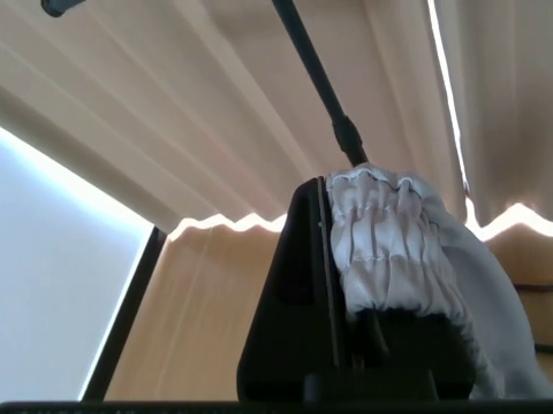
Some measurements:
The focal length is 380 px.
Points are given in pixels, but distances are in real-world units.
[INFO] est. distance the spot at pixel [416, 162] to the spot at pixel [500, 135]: 0.22m
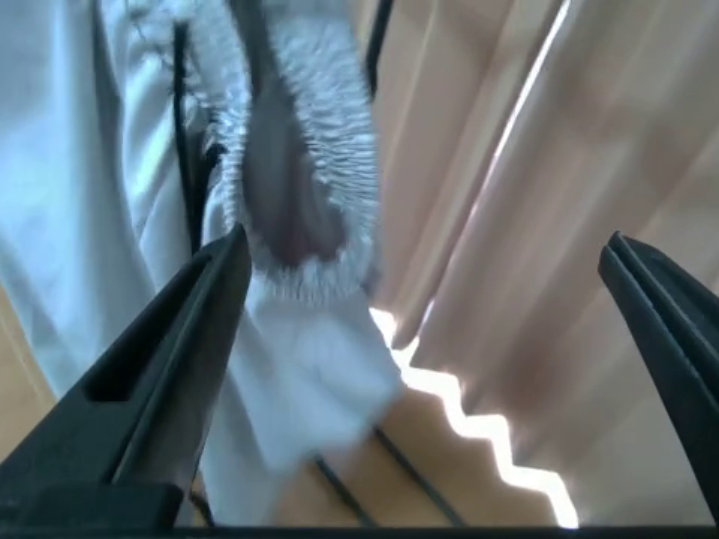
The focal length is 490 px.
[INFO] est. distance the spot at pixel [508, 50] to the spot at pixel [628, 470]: 0.86m
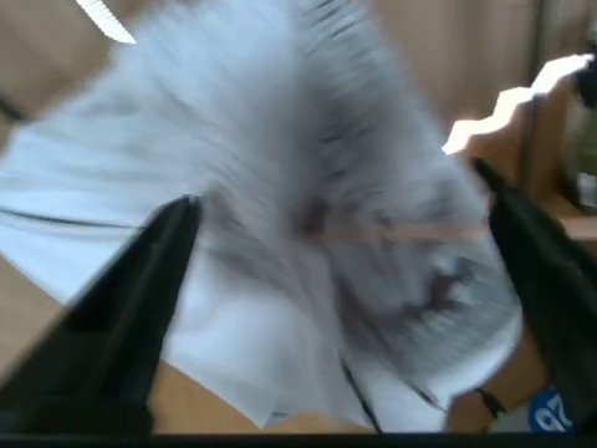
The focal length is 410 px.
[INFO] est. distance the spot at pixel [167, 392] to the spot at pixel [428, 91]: 1.19m
